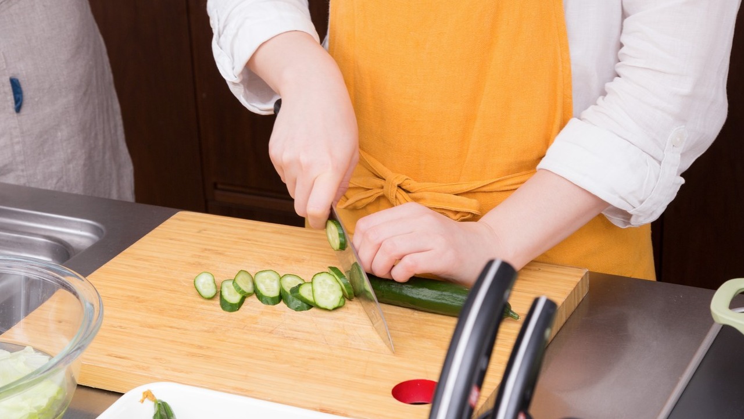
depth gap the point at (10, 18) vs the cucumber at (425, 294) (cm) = 49.7
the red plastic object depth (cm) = 103.8
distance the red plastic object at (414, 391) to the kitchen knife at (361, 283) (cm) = 13.1
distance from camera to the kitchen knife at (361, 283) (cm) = 112.7
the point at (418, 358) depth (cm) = 107.1
